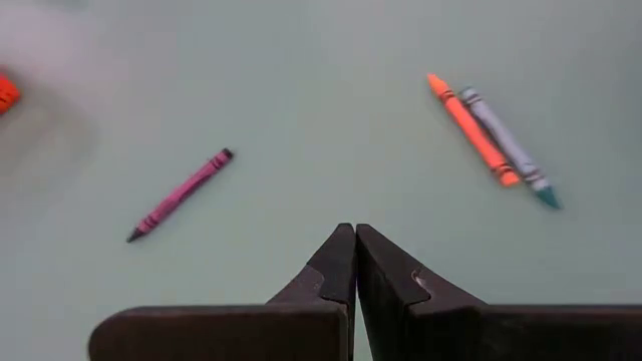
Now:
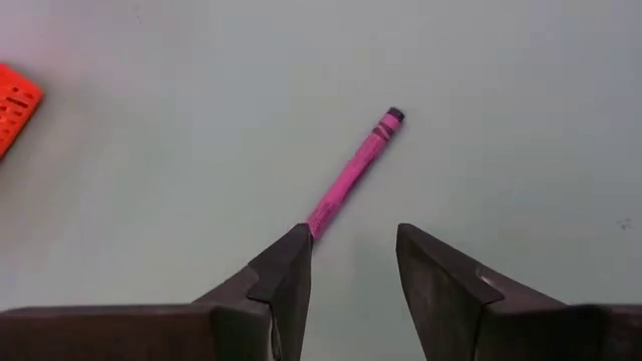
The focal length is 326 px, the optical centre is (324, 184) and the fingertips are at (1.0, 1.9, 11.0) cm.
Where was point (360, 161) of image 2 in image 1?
[197, 177]
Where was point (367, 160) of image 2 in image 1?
[201, 178]
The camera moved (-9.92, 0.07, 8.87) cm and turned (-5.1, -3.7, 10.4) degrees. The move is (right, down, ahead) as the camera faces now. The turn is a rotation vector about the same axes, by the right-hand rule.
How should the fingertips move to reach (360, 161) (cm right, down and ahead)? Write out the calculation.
In image 1: (197, 177)
Lens distortion: small
With the camera's turn undone = (197, 177) rotated by (5.1, 3.7, -10.4) degrees = (218, 169)
Shift in x = 218 - 360 = -142 px
Pixels from centre = 218 - 324 = -106 px
Depth = (focal length * move right - pixels from centre * move ahead) / shift = (326 * (-9.92) - (-106) * 8.87) / (-142) = (-3233.92 - (-940.22)) / (-142) = -2293.7 / (-142) = 16.2 cm
Right of the camera = (x - centre x) * depth / focal length = (360 - 324) * 16.2 / 326 = 1.8 cm
Down from the camera = (y - centre y) * depth / focal length = (161 - 184) * 16.2 / 326 = -1.1 cm
From the fingertips = (right, down, depth) - fingertips = (1.8, -1.1, 16.2) - (1.0, 1.9, 11.0) = (0.8, -3.0, 5.2) cm
Would the fingertips close on that exact spot? no
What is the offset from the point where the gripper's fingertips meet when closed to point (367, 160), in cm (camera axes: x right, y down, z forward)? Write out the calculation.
In image 1: (201, 178)
Lens distortion: small
With the camera's turn undone = (201, 178) rotated by (5.1, 3.7, -10.4) degrees = (222, 170)
Shift in x = 222 - 367 = -145 px
Pixels from centre = 222 - 324 = -102 px
Depth = (focal length * move right - pixels from centre * move ahead) / shift = (326 * (-9.92) - (-102) * 8.87) / (-145) = (-3233.92 - (-904.74)) / (-145) = -2329.18 / (-145) = 16.1 cm
Right of the camera = (x - centre x) * depth / focal length = (367 - 324) * 16.1 / 326 = 2.1 cm
Down from the camera = (y - centre y) * depth / focal length = (160 - 184) * 16.1 / 326 = -1.2 cm
From the fingertips = (right, down, depth) - fingertips = (2.1, -1.2, 16.1) - (1.0, 1.9, 11.0) = (1.1, -3.1, 5.1) cm
Would the fingertips close on that exact spot? no
